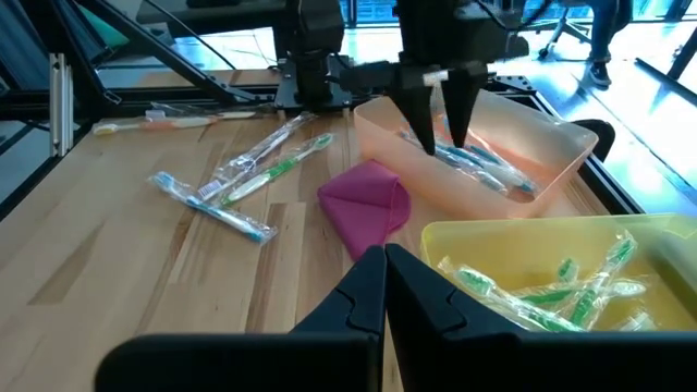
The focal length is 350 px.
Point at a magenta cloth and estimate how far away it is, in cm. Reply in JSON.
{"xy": [364, 196], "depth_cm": 41.5}
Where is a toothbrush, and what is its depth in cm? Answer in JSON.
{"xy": [272, 173], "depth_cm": 47.1}
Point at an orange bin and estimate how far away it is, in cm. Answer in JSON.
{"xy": [546, 145], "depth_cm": 47.3}
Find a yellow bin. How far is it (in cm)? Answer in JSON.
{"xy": [516, 250], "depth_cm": 32.9}
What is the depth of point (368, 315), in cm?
6.2
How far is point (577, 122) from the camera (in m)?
0.496
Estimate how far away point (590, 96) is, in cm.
265.1
